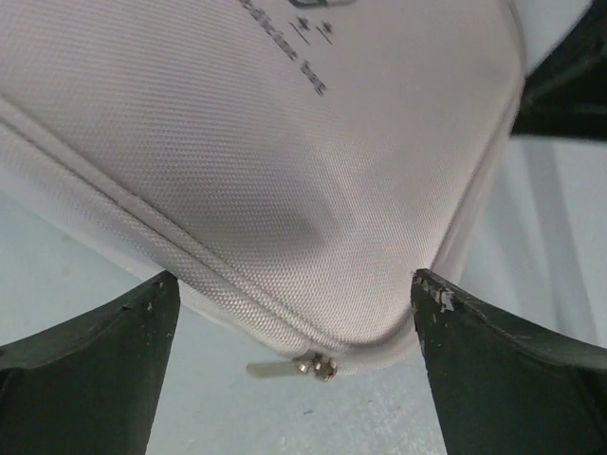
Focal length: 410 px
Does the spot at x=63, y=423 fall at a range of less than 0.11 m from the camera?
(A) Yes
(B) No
A
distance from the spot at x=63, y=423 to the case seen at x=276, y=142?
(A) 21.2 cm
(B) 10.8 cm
B
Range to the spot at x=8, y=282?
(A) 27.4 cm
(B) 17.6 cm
B
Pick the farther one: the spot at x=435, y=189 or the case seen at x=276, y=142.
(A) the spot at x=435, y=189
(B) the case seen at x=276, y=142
A
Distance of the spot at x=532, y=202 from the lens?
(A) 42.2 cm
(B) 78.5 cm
A
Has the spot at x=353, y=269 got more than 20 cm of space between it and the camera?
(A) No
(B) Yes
A
